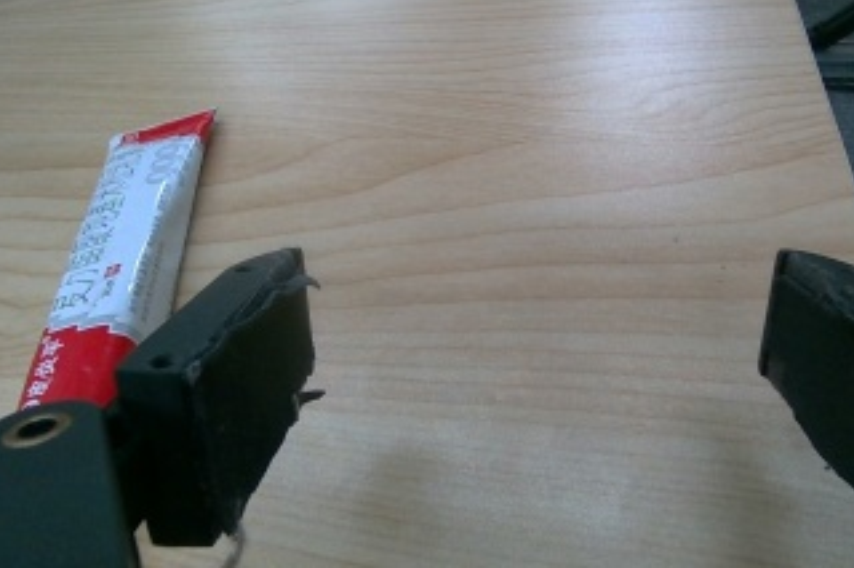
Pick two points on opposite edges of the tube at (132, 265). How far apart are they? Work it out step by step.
True size ≈ 2.5 cm
Opposite edges: (75, 245), (178, 281)
Apparent size = √((178 − 75)² + (281 − 245)²) = 109 px
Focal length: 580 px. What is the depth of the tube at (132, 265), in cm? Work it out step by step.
Depth = focal length × true size / apparent size = 580 × 2.5 / 109 = 13.3 cm
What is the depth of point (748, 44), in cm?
18.8
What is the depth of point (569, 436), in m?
0.114
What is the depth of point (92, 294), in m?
0.127
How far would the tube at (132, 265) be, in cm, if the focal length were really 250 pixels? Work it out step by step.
Depth = focal length × true size / apparent size = 250 × 2.5 / 109 = 5.7 cm
